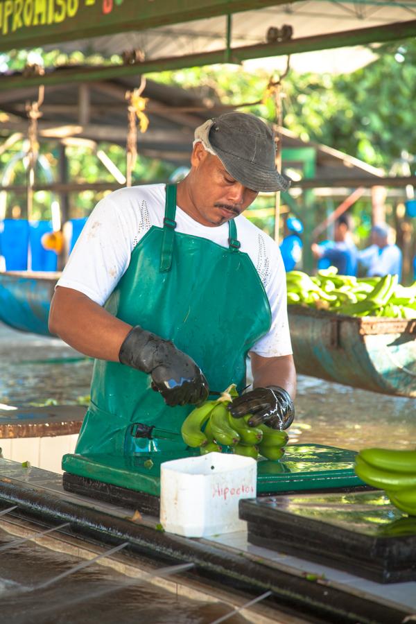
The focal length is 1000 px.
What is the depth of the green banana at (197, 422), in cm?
302.7
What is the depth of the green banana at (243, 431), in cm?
298.6
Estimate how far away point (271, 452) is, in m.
3.113
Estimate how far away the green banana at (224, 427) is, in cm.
297.1
